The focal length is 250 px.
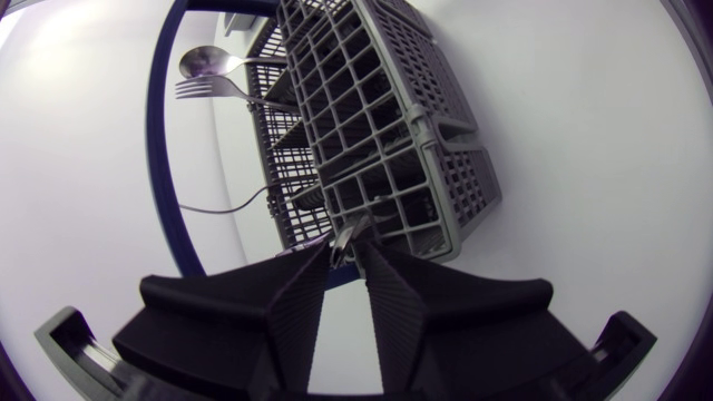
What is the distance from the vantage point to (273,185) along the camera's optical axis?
209 mm

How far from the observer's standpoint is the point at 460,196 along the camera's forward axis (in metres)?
0.12

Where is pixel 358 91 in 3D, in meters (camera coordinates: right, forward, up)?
(0.006, 0.126, 0.047)

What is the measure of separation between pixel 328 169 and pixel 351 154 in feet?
0.07

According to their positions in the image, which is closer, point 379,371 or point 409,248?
point 409,248

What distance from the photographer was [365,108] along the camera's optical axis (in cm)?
12.1

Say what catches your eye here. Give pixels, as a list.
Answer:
- metal handle (350,233)

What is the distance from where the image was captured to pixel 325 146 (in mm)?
151

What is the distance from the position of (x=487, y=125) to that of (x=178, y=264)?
0.745 feet

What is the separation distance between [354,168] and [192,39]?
3.471ft

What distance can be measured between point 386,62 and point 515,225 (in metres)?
0.17

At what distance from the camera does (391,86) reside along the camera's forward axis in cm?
10.9

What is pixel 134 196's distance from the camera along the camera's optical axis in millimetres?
489

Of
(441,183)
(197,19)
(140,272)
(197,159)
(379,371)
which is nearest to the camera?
(441,183)

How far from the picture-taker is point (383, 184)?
135 millimetres

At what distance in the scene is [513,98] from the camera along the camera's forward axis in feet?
0.54

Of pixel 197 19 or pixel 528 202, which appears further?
pixel 197 19

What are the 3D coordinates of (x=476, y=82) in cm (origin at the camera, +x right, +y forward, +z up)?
(11.2, 18.4, 8.5)
